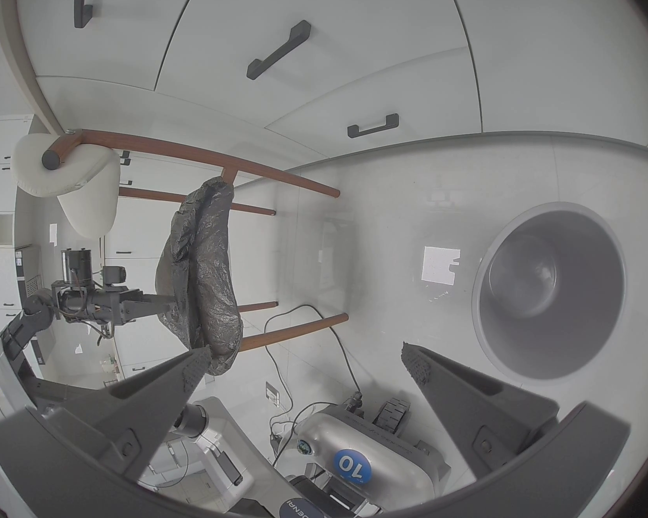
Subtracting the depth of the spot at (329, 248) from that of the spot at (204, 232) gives -364 millimetres.
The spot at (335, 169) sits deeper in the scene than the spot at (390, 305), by 104 millimetres.
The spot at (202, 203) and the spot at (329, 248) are 442 millimetres apart.
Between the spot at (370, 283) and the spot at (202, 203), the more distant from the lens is the spot at (370, 283).
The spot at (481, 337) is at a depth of 222 millimetres.
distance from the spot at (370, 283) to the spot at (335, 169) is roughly 400 millimetres
